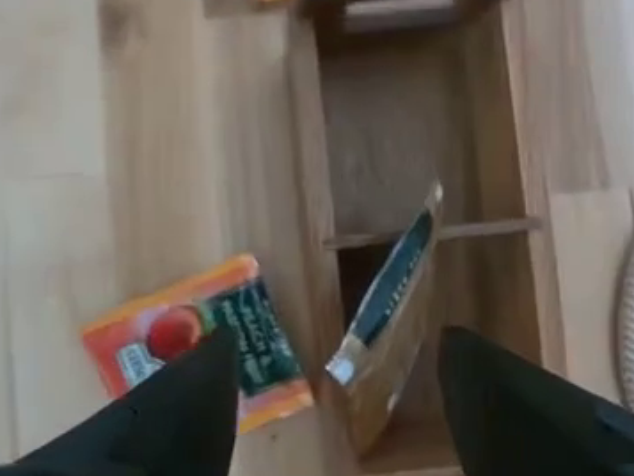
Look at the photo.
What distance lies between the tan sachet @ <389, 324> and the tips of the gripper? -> 45 millimeters
